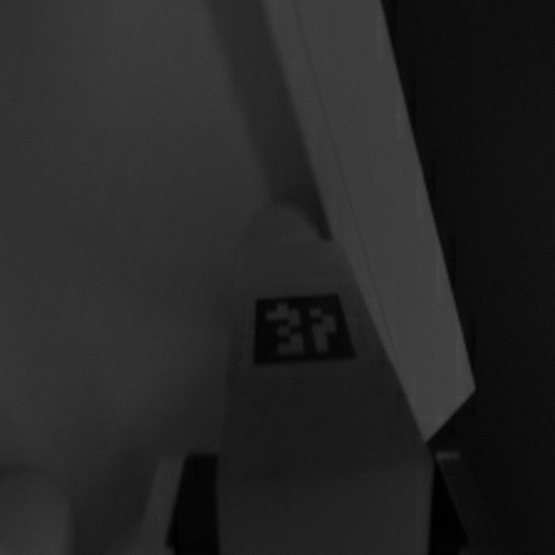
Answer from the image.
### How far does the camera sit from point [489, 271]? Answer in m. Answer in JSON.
{"result_m": 0.155}

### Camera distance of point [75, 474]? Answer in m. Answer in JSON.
{"result_m": 0.152}

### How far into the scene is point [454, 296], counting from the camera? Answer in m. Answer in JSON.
{"result_m": 0.155}

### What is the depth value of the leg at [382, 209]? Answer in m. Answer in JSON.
{"result_m": 0.117}

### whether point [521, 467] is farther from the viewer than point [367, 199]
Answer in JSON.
{"result": true}

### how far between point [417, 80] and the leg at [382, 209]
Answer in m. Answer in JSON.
{"result_m": 0.039}

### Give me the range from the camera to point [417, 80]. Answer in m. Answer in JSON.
{"result_m": 0.139}

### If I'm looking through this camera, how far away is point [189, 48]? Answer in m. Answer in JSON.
{"result_m": 0.128}

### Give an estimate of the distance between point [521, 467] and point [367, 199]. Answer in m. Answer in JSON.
{"result_m": 0.116}

